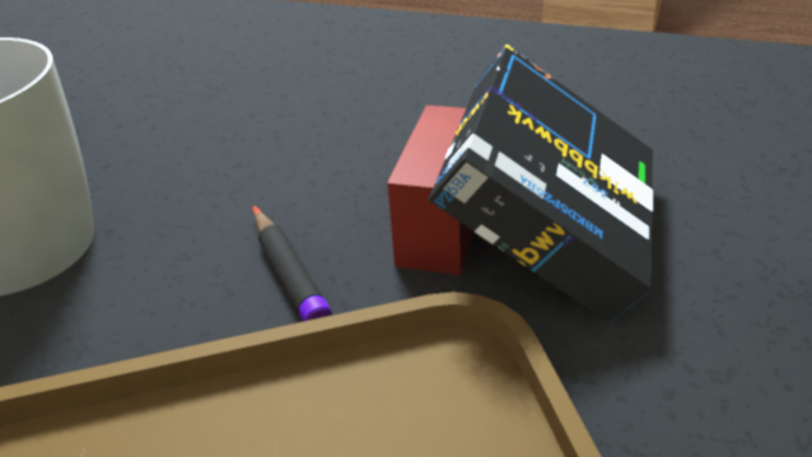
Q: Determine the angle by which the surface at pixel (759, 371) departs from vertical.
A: 90°
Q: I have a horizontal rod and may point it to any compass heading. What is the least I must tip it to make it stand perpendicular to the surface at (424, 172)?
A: 90°
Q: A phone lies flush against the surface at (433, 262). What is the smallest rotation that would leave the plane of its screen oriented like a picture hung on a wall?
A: 0°
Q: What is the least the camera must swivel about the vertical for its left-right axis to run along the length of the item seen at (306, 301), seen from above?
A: 64°
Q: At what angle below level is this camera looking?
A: 37°
